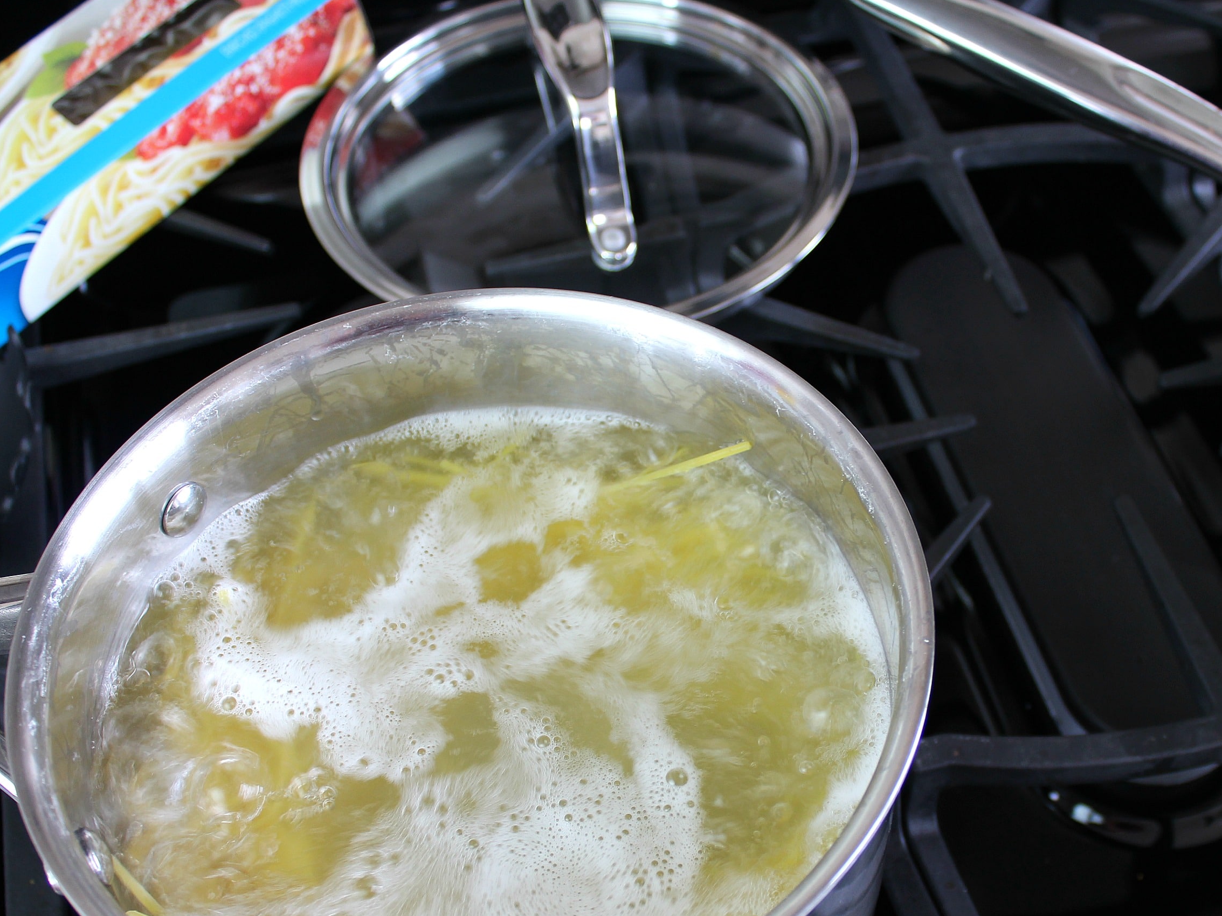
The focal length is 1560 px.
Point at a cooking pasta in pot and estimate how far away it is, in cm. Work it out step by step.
Pixel: (486, 720)
Edge pixels: (112, 823), (867, 623)
Span in the image = sqrt((867 - 112)**2 + (823 - 623)**2) = 781 px
Physical span ~ 19.9 cm
Depth = focal length * physical span / span in the image = 1560 * 19.9 / 781 = 39.7 cm
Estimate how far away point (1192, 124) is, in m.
0.474
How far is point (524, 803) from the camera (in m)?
0.382
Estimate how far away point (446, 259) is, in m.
0.515
